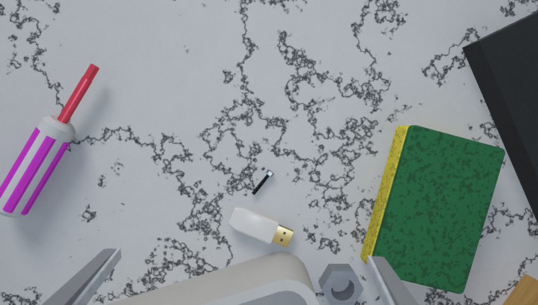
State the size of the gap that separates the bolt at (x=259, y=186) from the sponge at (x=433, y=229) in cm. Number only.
8
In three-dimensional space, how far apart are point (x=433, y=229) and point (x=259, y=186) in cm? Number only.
12
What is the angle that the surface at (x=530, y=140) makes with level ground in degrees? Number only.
0
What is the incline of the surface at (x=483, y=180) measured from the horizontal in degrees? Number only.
0
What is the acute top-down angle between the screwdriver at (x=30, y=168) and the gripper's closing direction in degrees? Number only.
59
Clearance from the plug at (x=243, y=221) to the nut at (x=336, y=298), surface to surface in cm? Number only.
3
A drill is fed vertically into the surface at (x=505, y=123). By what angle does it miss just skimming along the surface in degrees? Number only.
0
